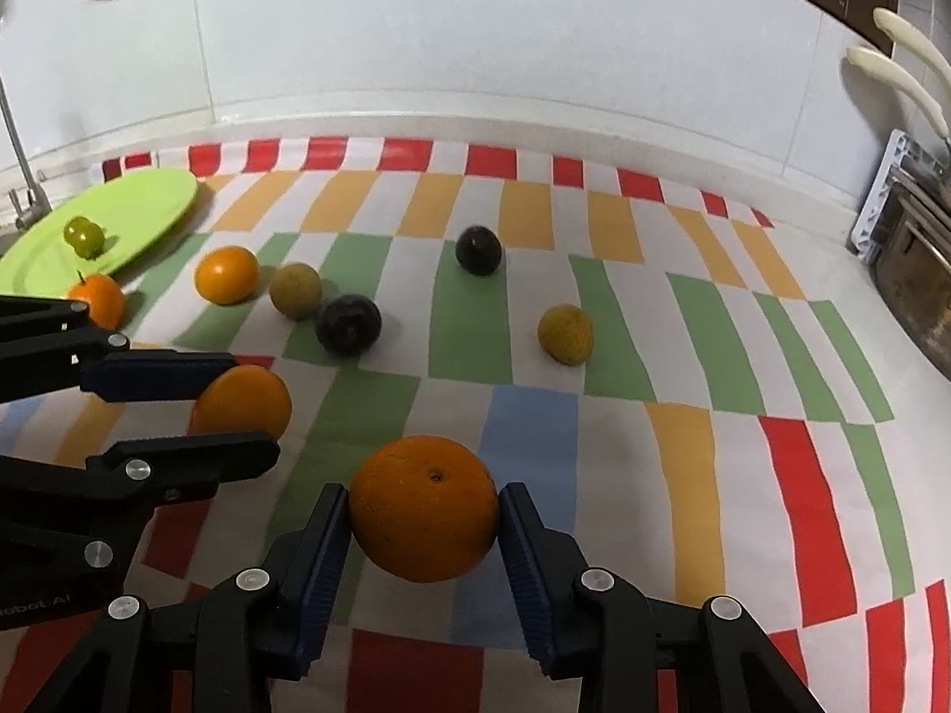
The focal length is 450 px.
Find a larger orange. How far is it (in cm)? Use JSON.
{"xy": [423, 499], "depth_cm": 10.2}
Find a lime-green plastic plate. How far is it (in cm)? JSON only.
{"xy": [135, 207], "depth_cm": 32.3}
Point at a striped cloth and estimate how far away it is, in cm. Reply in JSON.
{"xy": [727, 443], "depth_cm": 17.2}
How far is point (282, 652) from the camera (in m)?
0.06
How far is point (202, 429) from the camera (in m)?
0.13
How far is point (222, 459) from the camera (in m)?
0.12
